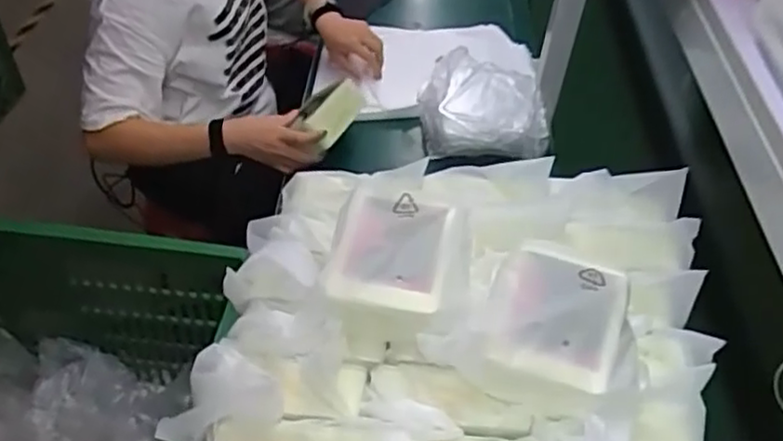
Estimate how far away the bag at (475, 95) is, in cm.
113.3
